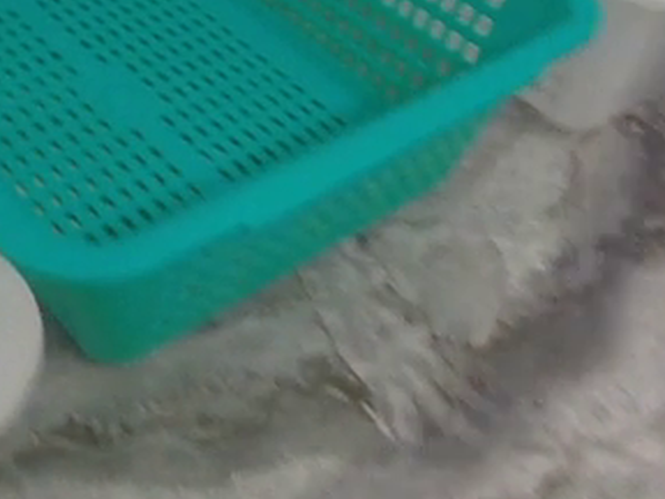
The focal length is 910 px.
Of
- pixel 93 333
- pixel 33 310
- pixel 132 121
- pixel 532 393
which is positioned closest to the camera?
pixel 33 310

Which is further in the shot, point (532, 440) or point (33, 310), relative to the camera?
point (532, 440)

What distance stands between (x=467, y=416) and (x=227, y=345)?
0.10 meters

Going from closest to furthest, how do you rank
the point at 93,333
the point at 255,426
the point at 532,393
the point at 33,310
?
the point at 33,310, the point at 93,333, the point at 255,426, the point at 532,393

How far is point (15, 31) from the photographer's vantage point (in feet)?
1.55

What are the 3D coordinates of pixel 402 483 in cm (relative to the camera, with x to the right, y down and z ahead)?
(2.5, 8.4, 33.0)

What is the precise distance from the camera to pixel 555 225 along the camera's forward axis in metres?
0.43

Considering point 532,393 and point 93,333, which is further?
point 532,393

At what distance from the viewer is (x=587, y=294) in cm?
40.6

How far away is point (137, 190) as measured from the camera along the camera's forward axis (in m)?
0.40

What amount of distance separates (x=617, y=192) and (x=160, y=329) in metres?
0.24

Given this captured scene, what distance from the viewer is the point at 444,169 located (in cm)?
40.9

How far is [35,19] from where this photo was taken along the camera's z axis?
0.48 metres

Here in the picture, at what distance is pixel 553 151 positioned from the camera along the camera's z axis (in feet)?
1.54

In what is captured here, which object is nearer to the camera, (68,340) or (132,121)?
(68,340)

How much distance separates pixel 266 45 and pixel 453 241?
0.16 metres

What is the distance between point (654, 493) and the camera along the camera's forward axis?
343 mm

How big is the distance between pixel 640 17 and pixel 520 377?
0.15m

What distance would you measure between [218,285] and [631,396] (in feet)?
0.56

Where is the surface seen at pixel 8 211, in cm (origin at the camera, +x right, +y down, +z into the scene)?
(-9.2, -1.1, 25.0)

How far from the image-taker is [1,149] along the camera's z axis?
0.41 metres

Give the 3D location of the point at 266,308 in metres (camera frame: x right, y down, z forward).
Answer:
(-0.028, 0.024, 0.374)

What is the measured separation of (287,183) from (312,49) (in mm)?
223
